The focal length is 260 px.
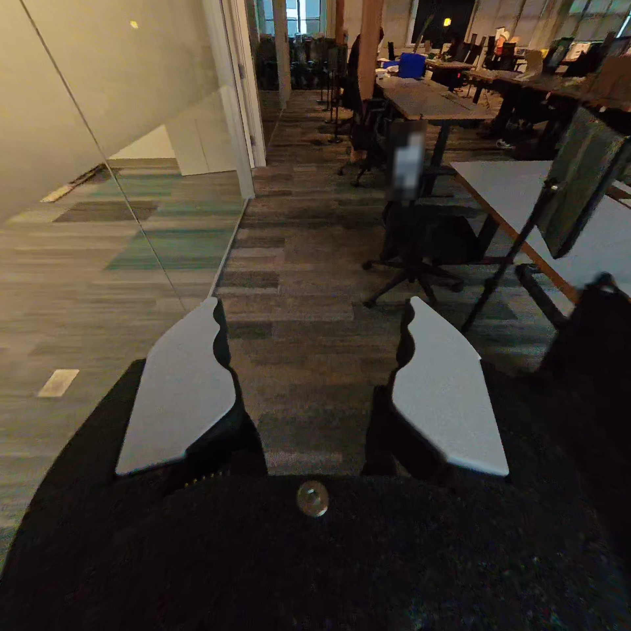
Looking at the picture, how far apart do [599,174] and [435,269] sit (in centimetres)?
109.6

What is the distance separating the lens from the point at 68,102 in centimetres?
75.9

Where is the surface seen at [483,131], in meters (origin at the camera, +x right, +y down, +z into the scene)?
(2.902, -3.168, 4.562)

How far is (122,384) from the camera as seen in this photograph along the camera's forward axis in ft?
0.25

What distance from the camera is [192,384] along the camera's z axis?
0.08 metres

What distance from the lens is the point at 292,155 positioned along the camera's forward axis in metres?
3.85

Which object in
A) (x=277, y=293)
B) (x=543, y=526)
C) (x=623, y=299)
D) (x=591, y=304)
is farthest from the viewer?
(x=277, y=293)

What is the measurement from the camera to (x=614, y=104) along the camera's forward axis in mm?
2397

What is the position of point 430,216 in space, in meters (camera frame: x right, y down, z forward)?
(0.526, -0.453, 1.209)

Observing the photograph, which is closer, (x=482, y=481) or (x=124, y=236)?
(x=482, y=481)

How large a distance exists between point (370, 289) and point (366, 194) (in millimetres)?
1593

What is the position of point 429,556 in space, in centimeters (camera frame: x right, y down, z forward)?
(1.8, 3.9, 4.3)

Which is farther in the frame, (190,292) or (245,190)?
(245,190)

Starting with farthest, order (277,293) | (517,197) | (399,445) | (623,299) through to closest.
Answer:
(277,293), (517,197), (623,299), (399,445)

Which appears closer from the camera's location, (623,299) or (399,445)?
(399,445)

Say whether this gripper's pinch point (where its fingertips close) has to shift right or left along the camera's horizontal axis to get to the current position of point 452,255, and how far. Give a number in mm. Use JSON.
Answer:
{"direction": "right", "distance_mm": 691}

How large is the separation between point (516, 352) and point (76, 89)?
6.991 ft

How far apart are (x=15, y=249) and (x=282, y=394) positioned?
6.015 ft

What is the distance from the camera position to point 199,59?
170.4 centimetres

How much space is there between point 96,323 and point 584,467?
2158 millimetres

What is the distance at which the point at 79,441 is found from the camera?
62 millimetres

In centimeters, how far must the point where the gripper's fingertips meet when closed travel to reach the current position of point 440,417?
9.0

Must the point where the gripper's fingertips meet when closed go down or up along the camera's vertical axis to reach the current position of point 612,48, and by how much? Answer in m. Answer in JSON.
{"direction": "up", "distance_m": 3.017}

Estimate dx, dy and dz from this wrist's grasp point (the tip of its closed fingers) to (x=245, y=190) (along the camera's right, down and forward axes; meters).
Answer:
(-0.736, -1.309, 2.650)

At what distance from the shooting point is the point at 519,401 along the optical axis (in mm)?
73

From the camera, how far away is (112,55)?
0.93m

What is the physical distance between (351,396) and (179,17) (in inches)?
87.16
